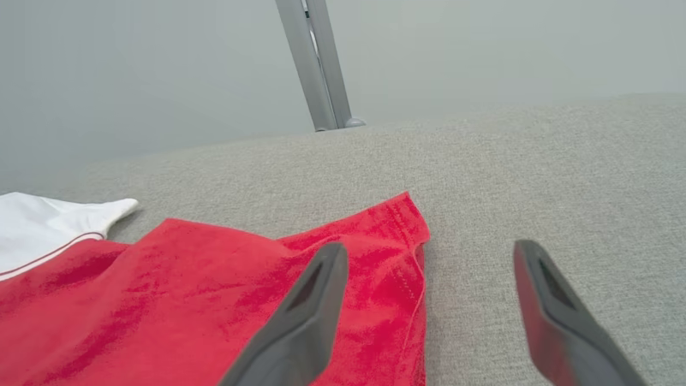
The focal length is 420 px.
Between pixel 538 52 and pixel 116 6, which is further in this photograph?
pixel 116 6

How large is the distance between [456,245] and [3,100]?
0.906 metres

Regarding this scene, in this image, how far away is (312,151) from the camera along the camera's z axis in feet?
1.391

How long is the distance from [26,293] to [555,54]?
72.5 centimetres

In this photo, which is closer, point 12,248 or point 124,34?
point 12,248

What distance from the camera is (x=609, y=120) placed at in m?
0.366

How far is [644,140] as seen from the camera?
1.060 feet

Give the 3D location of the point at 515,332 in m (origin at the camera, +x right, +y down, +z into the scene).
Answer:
(0.087, 0.071, 0.201)

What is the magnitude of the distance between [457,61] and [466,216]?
1.605 feet

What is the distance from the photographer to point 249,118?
0.796m

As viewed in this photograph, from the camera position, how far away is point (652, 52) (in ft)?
2.071

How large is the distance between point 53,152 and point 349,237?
846 mm

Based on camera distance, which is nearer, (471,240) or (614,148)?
(471,240)

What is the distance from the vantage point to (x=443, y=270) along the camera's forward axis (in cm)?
24.5

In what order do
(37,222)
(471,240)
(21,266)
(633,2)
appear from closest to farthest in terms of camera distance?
1. (471,240)
2. (21,266)
3. (37,222)
4. (633,2)

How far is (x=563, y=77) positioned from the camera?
0.680 meters

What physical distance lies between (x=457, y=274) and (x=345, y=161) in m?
0.179

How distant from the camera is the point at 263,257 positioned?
9.98 inches

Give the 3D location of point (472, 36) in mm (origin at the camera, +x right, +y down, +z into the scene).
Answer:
(209, -253, 671)

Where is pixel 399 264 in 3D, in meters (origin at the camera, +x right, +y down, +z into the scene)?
(0.030, 0.038, 0.219)

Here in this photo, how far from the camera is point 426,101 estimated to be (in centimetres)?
74.6

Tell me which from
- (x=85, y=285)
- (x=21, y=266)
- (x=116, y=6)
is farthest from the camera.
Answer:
(x=116, y=6)

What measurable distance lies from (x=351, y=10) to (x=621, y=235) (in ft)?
1.857
